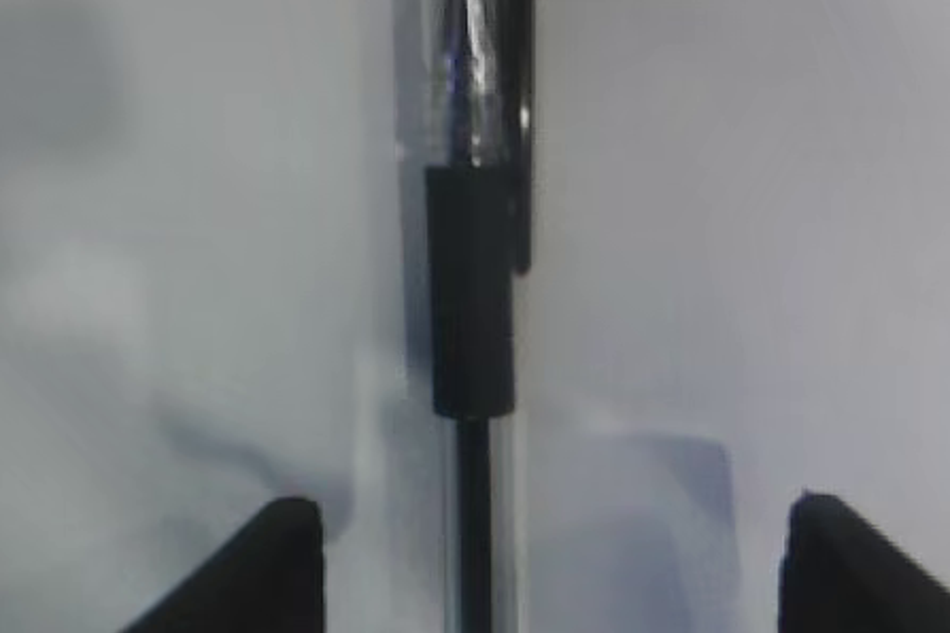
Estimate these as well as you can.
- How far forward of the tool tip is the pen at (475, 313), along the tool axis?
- Estimated 13 mm.
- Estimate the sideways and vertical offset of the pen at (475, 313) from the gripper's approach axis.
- Shift 9 mm left and 27 mm up.
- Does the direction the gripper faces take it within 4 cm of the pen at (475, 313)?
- Yes
